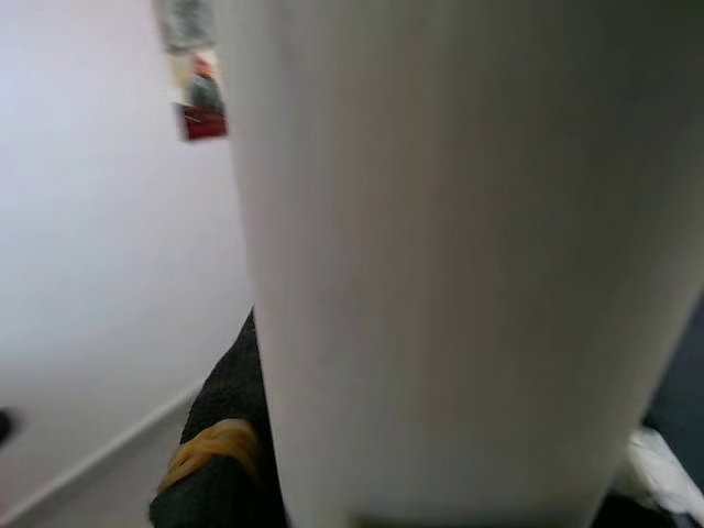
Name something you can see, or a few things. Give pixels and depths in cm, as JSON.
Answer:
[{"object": "leg", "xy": [440, 253], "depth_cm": 4.6}]

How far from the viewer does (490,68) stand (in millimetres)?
39

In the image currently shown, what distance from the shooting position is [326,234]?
0.164 ft

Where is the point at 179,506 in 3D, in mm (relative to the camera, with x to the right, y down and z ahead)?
(-23, 33, 60)

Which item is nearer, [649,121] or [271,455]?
[649,121]

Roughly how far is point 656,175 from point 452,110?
0.019m

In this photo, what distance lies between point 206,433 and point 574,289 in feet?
0.179

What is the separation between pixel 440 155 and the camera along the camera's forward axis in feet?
0.144

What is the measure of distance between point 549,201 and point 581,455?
3.5 centimetres

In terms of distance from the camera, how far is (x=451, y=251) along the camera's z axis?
4.5 cm

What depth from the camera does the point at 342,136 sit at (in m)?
0.047

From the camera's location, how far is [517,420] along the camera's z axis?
54 mm

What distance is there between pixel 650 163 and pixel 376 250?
1.04 inches

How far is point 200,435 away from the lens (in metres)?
0.068

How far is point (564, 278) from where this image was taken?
0.044m

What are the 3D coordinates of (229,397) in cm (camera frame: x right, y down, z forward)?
(-1.9, 2.2, 7.1)
